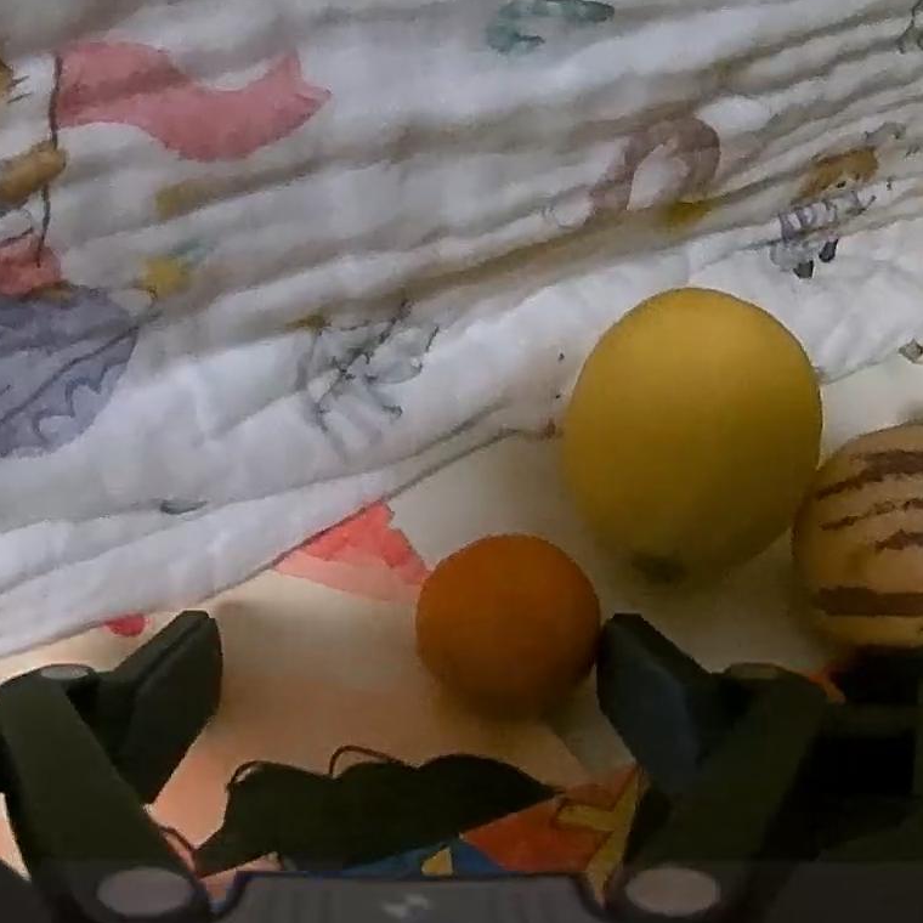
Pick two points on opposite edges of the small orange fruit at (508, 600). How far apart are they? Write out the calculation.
Actual size ≈ 3.4 cm
Edges: (508, 534), (508, 722)
Size in the image = 722 − 534 = 188 px
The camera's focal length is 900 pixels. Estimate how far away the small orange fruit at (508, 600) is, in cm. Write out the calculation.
Depth = focal length × actual size / size in the image = 900 × 3.4 / 188 = 16.3 cm
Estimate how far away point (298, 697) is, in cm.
16.2
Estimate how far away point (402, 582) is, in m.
0.182
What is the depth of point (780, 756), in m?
0.080
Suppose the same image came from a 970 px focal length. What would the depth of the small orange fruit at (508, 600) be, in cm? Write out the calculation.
Depth = focal length × actual size / size in the image = 970 × 3.4 / 188 = 17.5 cm
